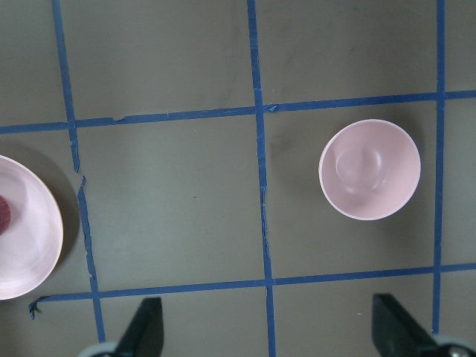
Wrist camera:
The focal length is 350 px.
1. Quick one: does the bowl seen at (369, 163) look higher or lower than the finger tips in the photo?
In the photo, the bowl seen at (369, 163) appears higher than the finger tips.
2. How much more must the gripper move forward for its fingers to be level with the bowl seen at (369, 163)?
The bowl seen at (369, 163): 11.8 inches.
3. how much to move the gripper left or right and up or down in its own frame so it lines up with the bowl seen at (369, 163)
Move the gripper 6.1 inches right and 1.9 inches up.
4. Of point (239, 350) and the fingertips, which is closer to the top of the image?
The fingertips are closer to the top edge than point (239, 350).
